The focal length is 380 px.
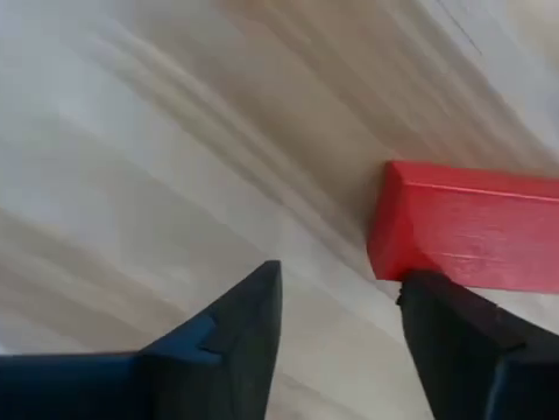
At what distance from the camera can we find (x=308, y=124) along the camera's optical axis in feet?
0.320

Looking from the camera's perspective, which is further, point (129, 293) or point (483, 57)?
point (129, 293)

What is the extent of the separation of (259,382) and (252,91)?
2.62 inches

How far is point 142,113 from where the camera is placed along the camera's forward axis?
0.320 feet

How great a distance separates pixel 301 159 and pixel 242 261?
37 mm

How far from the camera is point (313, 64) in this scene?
0.091 m

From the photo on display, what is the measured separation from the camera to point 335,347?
13.5cm

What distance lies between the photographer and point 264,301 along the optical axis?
8.1 centimetres

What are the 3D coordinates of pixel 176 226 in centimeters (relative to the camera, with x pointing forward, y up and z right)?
(11.2, -0.5, -2.9)

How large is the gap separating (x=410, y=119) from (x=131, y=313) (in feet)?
0.345

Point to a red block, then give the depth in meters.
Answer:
(492, 225), 0.092 meters

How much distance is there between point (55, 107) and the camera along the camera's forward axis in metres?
0.097

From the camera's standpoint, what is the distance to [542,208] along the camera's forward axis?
90 millimetres

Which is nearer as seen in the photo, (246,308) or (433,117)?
(246,308)

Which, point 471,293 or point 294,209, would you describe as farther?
point 294,209

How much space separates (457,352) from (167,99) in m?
0.086

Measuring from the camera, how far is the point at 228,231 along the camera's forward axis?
113 millimetres

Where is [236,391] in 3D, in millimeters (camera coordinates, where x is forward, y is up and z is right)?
(64, -30, -7)
